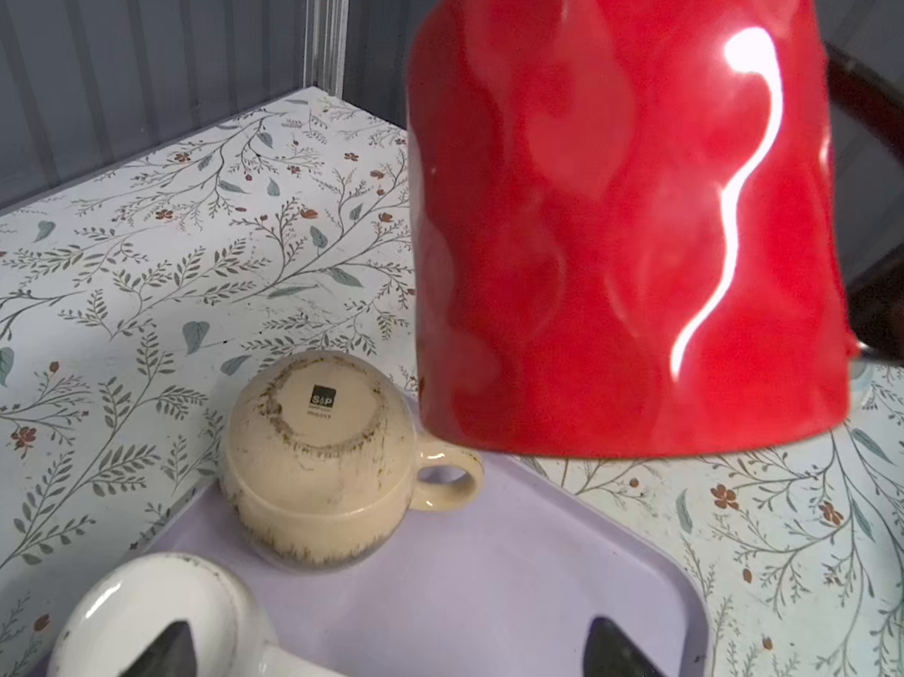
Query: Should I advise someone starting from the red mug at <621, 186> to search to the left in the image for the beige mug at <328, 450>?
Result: yes
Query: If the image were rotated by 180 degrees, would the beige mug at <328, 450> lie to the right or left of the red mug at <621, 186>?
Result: right
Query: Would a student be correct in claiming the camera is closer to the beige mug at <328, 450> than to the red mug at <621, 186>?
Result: no
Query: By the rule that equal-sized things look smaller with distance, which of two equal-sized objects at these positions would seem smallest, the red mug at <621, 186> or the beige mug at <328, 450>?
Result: the beige mug
